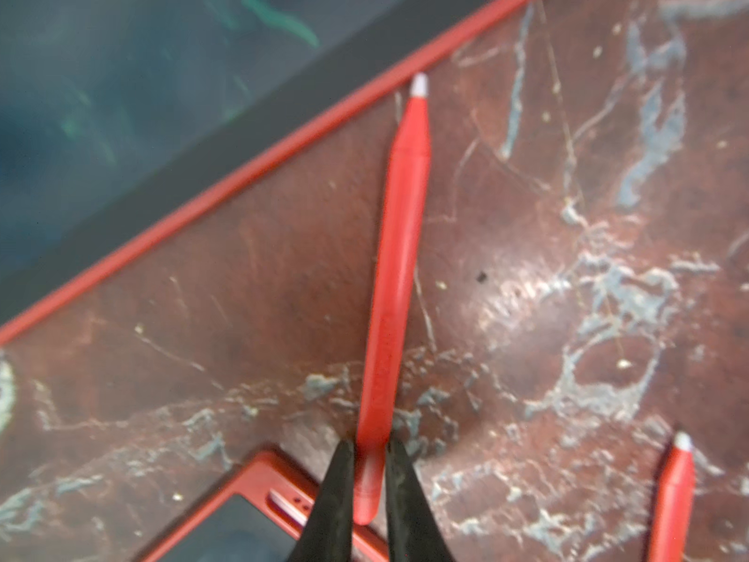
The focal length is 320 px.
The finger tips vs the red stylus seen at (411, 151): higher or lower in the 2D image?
lower
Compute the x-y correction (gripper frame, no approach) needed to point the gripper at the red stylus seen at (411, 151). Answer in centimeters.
right by 0.9 centimeters; up by 8.0 centimeters
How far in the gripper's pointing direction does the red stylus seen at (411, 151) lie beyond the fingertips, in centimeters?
1.2 centimeters
